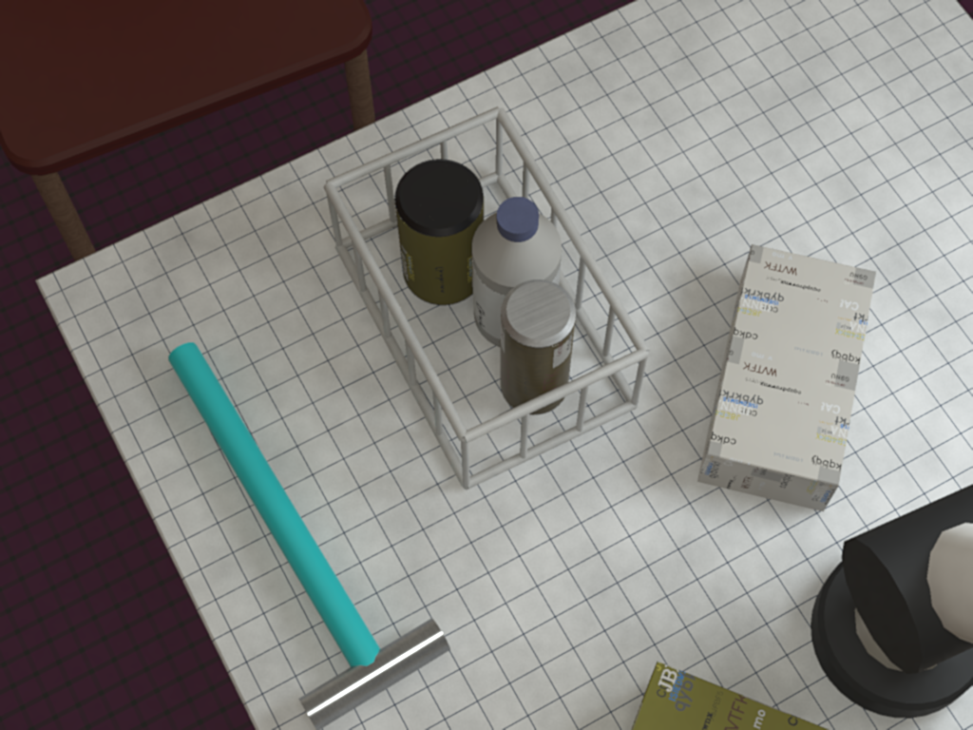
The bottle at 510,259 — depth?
113.7 cm.
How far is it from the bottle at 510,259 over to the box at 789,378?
22.7 cm.
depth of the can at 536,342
110.6 cm.
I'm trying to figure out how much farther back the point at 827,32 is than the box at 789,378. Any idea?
19.8 cm.
